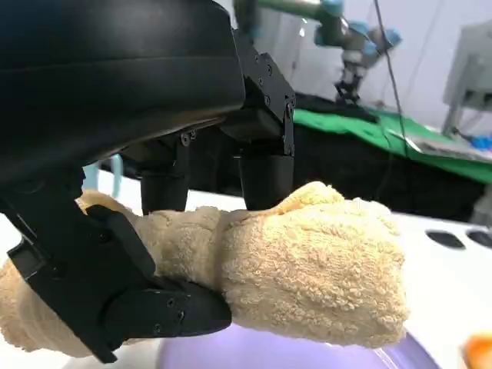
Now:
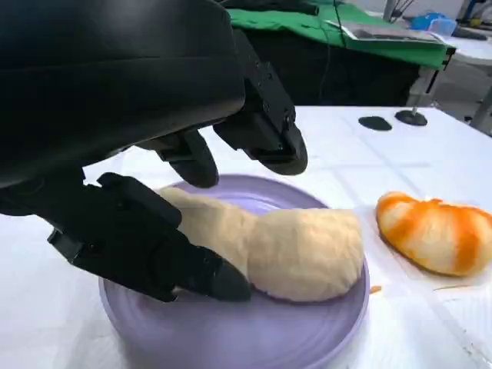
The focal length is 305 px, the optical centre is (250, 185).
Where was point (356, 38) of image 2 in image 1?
[420, 150]
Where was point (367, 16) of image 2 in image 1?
[426, 130]
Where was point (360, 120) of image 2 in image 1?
[428, 233]
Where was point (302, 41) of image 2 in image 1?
[365, 146]
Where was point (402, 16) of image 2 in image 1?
[459, 134]
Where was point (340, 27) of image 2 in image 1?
[403, 138]
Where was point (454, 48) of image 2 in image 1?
out of view
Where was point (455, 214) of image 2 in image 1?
out of view
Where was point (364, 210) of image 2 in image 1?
[448, 345]
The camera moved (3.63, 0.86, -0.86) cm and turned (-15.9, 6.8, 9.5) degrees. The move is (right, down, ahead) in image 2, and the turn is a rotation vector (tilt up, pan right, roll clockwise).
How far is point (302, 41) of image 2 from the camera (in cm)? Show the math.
In image 1: (365, 146)
Lens distortion: small
Without the rotation = (365, 146) rotated by (15.9, -6.8, -9.5) degrees = (318, 41)
Shift in x = 318 - 302 = 16 px
Pixels from centre = 318 - 250 = 68 px
Depth = (focal length * move right - pixels from centre * move ahead) / shift = (305 * 3.63 - 68 * (-0.86)) / 16 = (1107.15 - (-58.48)) / 16 = 1165.63 / 16 = 72.9 cm
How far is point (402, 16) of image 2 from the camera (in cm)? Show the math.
In image 1: (459, 134)
Lens distortion: small
Without the rotation = (459, 134) rotated by (15.9, -6.8, -9.5) degrees = (409, 14)
Shift in x = 409 - 402 = 7 px, too small to triangulate
Depth by eye ~ 146.9 cm
